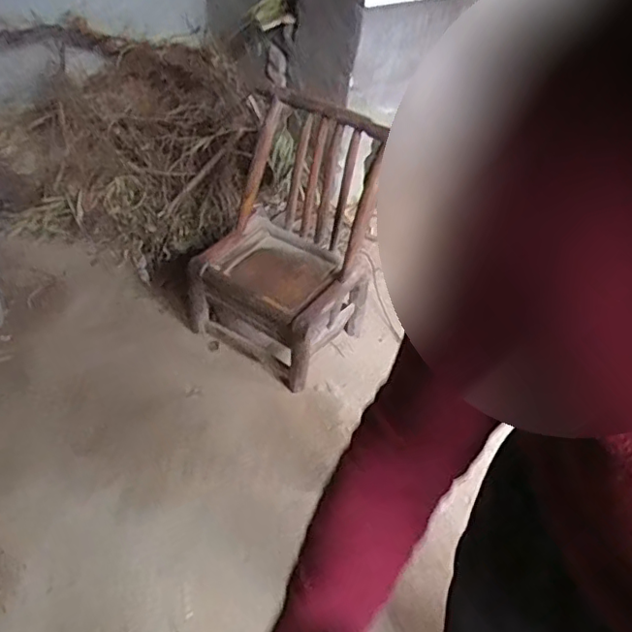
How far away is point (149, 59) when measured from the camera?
2.049 meters

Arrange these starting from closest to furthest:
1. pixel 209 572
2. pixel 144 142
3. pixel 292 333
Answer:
pixel 209 572
pixel 292 333
pixel 144 142

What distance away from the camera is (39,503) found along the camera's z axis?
1209 mm

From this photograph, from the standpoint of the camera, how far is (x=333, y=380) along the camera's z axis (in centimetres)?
150.4

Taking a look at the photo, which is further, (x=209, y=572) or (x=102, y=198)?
(x=102, y=198)

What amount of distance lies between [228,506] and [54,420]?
1.492 ft

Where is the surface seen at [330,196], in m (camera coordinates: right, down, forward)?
(0.034, -0.292, 1.428)

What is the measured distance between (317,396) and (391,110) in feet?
2.902

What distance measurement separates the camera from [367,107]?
1712mm

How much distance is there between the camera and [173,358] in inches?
59.18

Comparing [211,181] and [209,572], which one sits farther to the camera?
[211,181]

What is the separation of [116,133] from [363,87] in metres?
0.833

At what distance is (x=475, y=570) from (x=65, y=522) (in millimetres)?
941

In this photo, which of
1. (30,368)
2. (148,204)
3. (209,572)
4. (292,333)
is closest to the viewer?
(209,572)

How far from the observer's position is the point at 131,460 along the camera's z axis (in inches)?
51.26

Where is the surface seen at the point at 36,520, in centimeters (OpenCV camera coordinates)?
(-56.8, 41.4, 118.8)

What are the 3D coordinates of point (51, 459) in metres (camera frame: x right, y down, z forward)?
(-0.576, 0.314, 1.274)

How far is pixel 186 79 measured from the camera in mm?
2042

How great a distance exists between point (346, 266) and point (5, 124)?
4.227 ft

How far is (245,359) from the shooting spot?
4.902 feet

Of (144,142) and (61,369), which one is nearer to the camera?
(61,369)

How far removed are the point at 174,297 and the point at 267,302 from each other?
349 millimetres

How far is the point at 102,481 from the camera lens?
1258 millimetres
